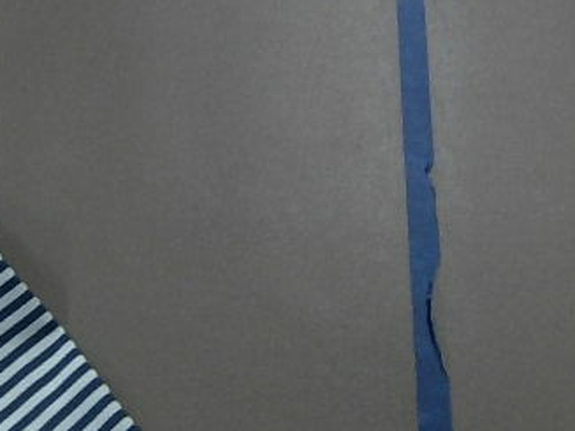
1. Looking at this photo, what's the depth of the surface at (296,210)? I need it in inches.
The camera is 10.8 in from the surface at (296,210).
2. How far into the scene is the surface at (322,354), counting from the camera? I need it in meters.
The depth is 0.258 m.
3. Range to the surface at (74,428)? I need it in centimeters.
Its depth is about 24.8 cm.
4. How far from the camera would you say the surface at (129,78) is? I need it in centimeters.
Depth: 29.0 cm.
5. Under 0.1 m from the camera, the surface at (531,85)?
No.
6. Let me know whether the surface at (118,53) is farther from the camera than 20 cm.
Yes.
